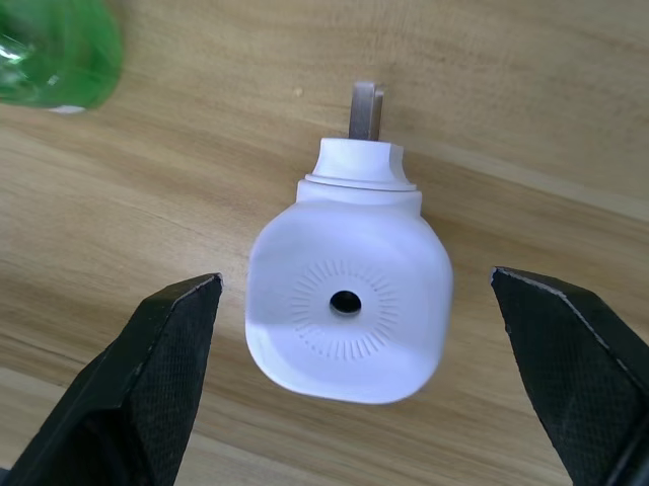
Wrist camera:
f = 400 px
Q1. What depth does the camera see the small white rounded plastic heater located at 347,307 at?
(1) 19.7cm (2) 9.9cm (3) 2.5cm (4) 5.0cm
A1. 2

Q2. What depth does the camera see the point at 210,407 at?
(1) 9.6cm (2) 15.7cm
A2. 2

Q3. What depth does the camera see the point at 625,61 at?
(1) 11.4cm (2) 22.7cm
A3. 1

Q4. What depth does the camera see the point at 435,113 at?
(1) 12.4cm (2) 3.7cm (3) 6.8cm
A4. 1

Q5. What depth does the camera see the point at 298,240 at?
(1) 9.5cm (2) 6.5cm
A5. 1

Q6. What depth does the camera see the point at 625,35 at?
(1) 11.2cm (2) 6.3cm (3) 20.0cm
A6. 1

